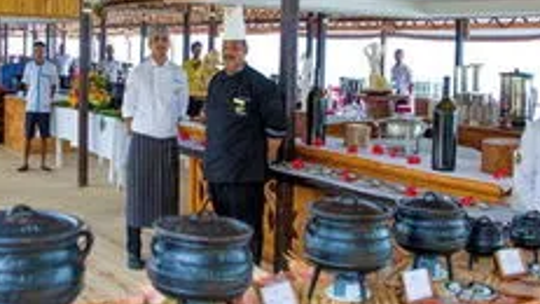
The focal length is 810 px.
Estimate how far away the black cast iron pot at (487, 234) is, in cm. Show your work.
Opposite edges: (485, 216), (485, 256)
Real span ≈ 13.0 cm
Span in pixels = 256 − 216 = 40 px
Depth = focal length × real span / span in pixels = 810 × 13.0 / 40 = 263.2 cm
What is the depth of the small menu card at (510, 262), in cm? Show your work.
Opposite edges: (495, 262), (527, 262)
Real span ≈ 9.8 cm
Span in pixels = 527 − 495 = 32 px
Depth = focal length × real span / span in pixels = 810 × 9.8 / 32 = 248.1 cm
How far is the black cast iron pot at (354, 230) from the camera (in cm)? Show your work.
Opposite edges: (303, 235), (392, 235)
Real span ≈ 23.3 cm
Span in pixels = 392 − 303 = 89 px
Depth = focal length × real span / span in pixels = 810 × 23.3 / 89 = 212.1 cm
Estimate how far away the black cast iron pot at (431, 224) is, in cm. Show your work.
Opposite edges: (393, 224), (469, 224)
Real span ≈ 22.2 cm
Span in pixels = 469 − 393 = 76 px
Depth = focal length × real span / span in pixels = 810 × 22.2 / 76 = 236.6 cm
